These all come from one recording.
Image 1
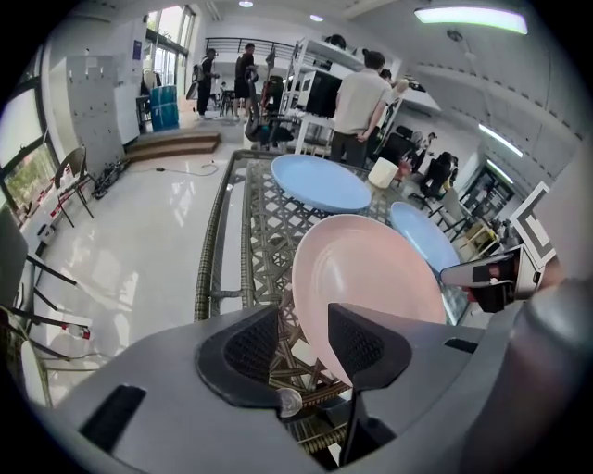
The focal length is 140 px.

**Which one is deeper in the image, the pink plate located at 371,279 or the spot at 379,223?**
spot at 379,223

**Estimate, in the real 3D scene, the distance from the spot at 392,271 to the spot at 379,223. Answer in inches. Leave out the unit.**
2.8

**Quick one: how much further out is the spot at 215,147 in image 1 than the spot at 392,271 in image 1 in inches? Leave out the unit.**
63.9

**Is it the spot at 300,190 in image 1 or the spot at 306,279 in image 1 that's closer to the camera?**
spot at 306,279 in image 1

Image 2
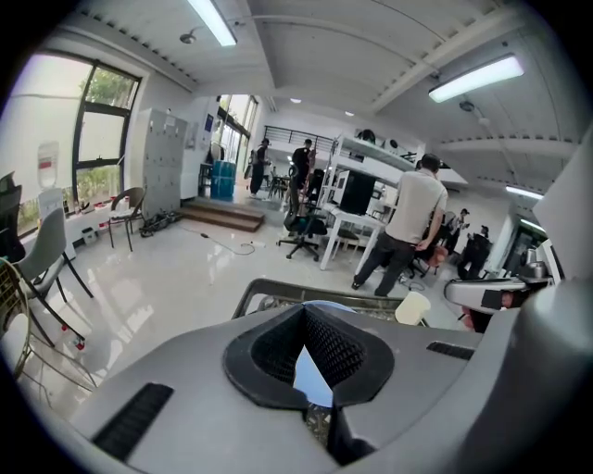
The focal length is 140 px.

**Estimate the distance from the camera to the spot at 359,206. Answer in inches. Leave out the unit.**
60.3

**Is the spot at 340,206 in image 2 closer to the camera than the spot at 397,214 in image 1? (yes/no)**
no

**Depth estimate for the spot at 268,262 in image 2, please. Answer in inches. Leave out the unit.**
63.3

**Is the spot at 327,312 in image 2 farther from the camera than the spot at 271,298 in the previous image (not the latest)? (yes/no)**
no

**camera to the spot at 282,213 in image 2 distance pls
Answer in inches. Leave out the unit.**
110.1

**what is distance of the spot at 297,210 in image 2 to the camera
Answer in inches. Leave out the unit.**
69.5

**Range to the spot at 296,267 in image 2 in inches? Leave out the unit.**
65.0

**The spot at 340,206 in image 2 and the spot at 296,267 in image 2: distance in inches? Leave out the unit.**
34.4

